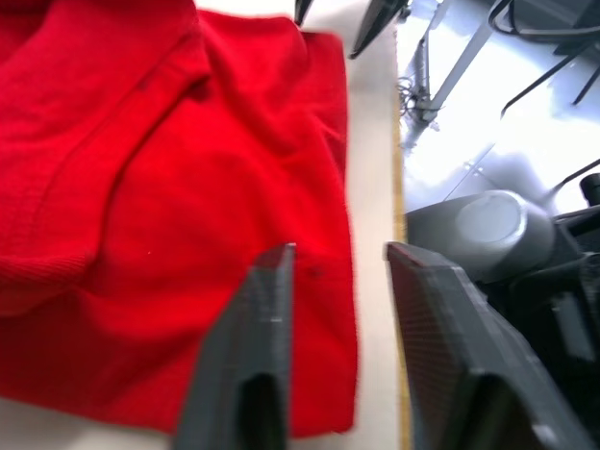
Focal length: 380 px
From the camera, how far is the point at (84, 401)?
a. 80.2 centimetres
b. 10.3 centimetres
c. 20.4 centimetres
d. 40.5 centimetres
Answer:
b. 10.3 centimetres
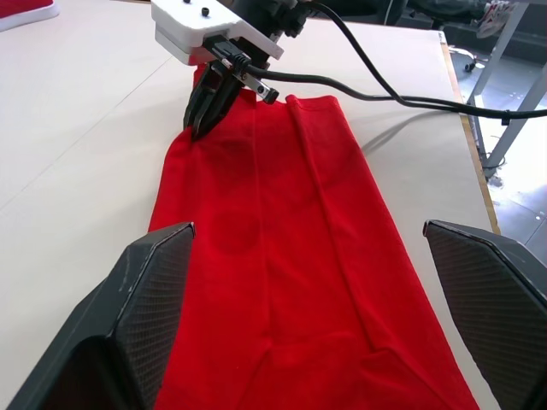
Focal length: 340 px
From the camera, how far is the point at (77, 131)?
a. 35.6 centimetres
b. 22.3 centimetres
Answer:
a. 35.6 centimetres
